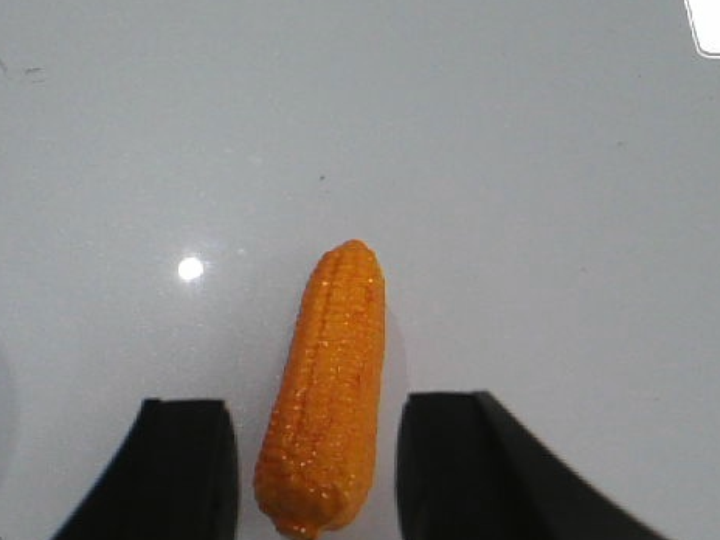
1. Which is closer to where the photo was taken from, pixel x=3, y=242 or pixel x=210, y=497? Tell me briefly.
Pixel x=210, y=497, it seems.
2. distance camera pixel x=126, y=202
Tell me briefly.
It's 0.407 m away.
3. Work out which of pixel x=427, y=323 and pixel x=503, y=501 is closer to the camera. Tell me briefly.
Pixel x=503, y=501, it seems.
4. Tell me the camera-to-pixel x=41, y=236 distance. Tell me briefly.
I'd say 0.396 m.
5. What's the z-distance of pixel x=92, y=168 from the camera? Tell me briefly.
Depth: 0.419 m.
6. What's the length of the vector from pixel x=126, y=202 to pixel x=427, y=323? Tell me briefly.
Straight line: 0.175 m.
